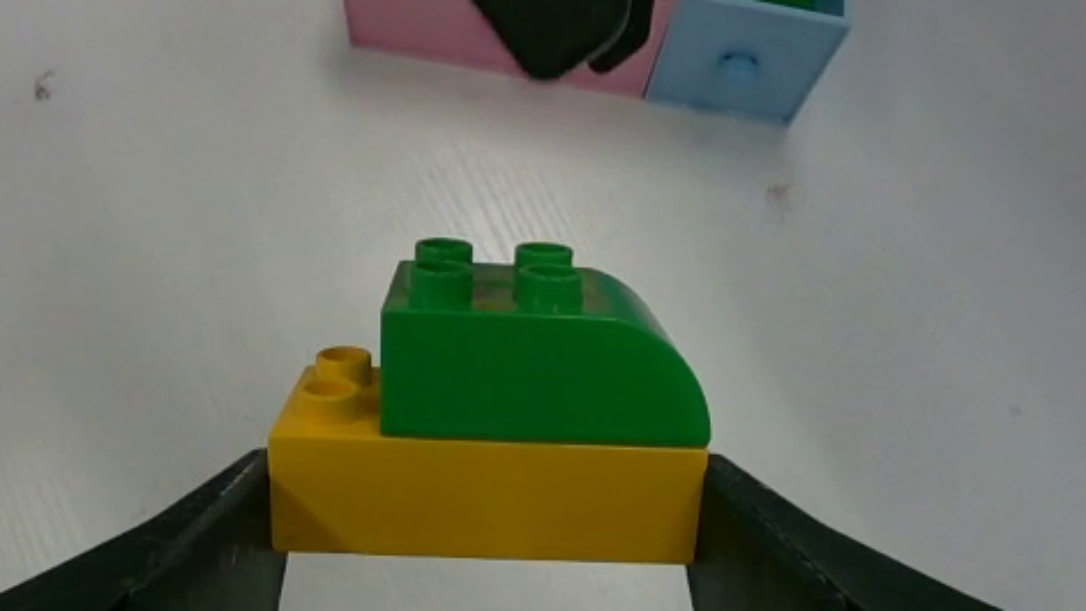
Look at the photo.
Suppose a caption reads 'the green brick near (549, 353) appears on the right side of the yellow brick near (356, 487)'. Is the caption correct?
yes

After swapping the positions of the yellow brick near (356, 487) and the green brick near (549, 353) in an editor, which side of the green brick near (549, 353) is the yellow brick near (356, 487) on, right or left?
right

